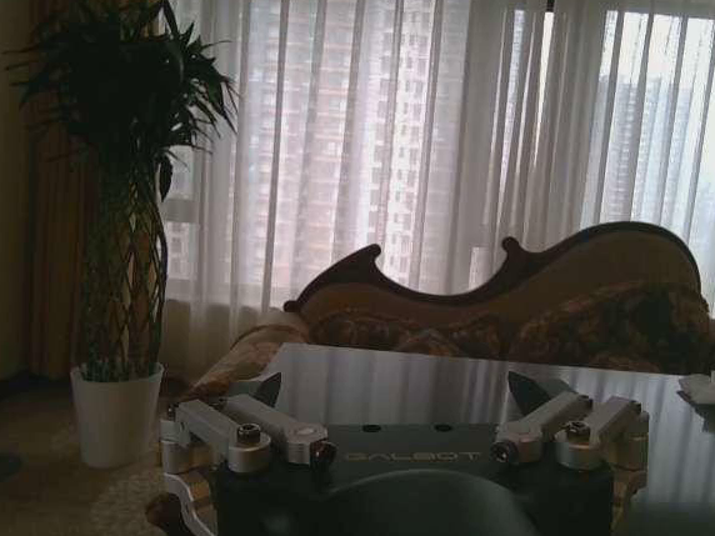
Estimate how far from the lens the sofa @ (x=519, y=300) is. 6.4 feet, roughly.
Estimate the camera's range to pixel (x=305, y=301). It's about 6.4 feet away.
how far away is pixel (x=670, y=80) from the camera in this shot The depth is 8.1 feet.
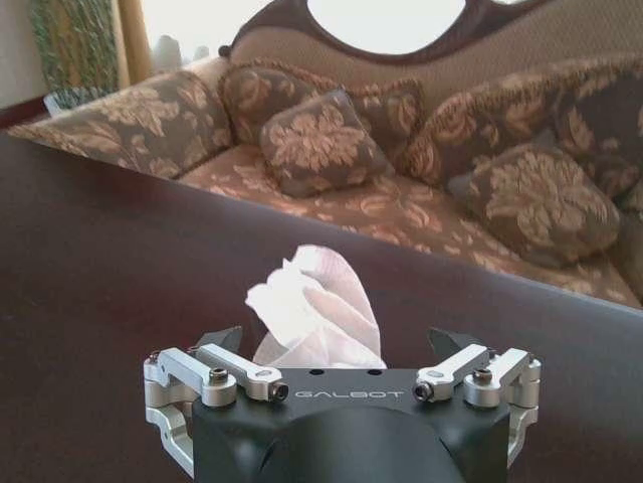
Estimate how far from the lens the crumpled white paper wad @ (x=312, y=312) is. 0.8 feet, roughly.
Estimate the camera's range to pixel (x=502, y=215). It's about 3.4 feet away.
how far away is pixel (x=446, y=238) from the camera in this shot The depth is 3.4 feet.
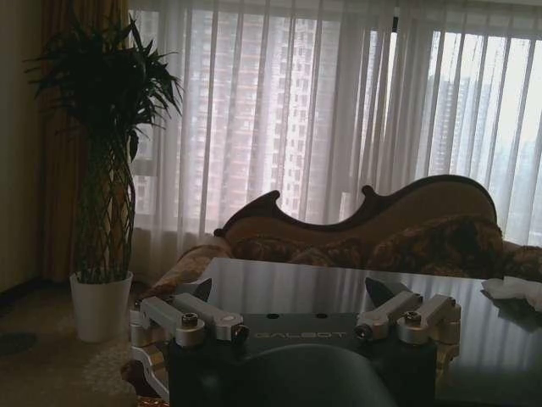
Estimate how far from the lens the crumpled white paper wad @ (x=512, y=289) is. 2.1 feet, roughly.
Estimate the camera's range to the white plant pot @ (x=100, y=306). It's about 5.8 feet away.
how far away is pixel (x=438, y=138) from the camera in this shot The depth is 8.3 feet.
